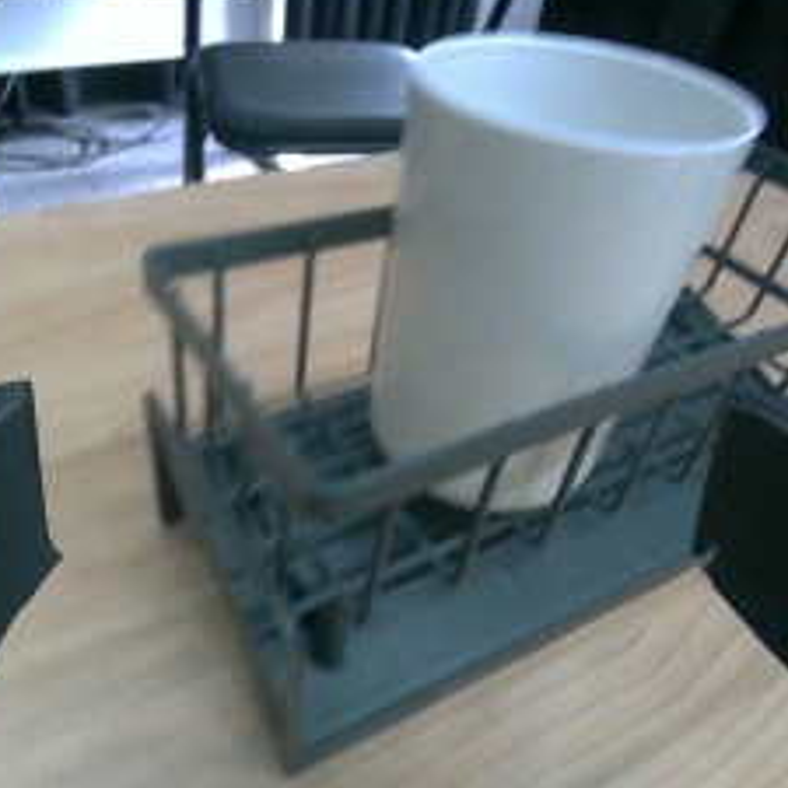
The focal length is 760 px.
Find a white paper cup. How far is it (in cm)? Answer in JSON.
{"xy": [576, 138], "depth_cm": 13.2}
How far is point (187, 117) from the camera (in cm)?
102.9
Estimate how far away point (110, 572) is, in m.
0.236
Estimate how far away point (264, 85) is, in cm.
105.5
